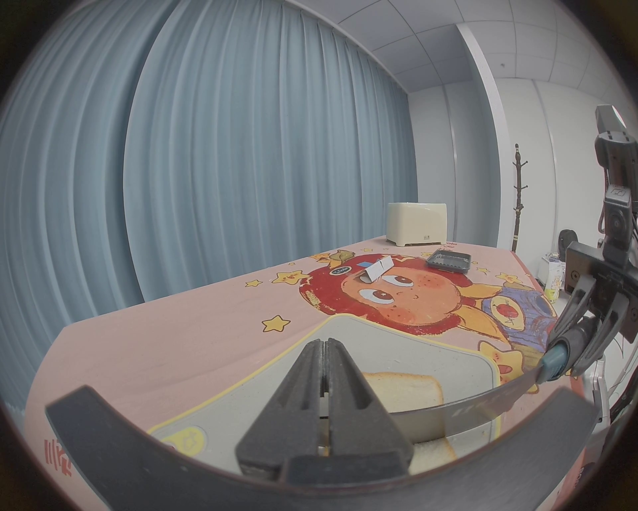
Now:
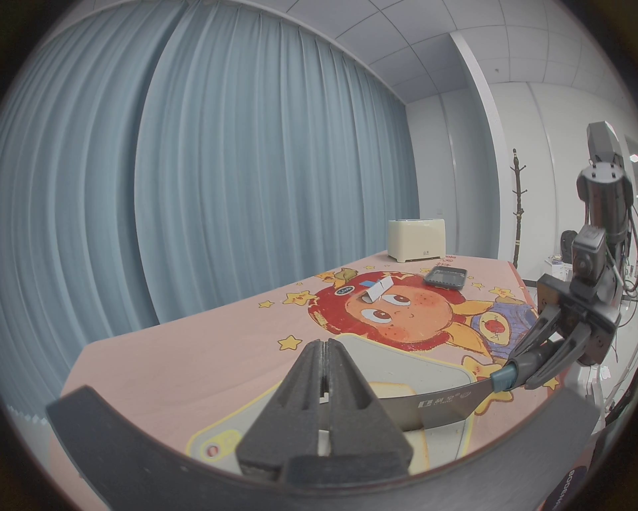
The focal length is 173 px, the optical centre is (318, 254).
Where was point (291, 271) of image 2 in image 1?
[284, 254]
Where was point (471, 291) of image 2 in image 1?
[477, 275]
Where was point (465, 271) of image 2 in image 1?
[468, 256]
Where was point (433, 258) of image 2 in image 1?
[434, 243]
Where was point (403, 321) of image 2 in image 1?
[407, 302]
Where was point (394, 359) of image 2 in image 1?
[400, 344]
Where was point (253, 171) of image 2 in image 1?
[247, 150]
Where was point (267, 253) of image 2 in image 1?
[260, 236]
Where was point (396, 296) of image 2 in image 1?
[397, 277]
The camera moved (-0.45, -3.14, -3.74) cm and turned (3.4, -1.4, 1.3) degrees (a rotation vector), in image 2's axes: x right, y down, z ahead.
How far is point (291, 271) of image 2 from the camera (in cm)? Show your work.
Match in image 1: (284, 254)
Lens distortion: small
Corrected for the turn = (284, 254) rotated by (-3.4, 1.4, -1.3) degrees = (288, 265)
Shift in y = 265 - 271 = -6 px, too small to triangulate
Depth by eye ≈ 108.3 cm
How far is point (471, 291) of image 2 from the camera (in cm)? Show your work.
Match in image 1: (477, 275)
Lens distortion: too large to triangulate
Depth by eye ≈ 31.8 cm
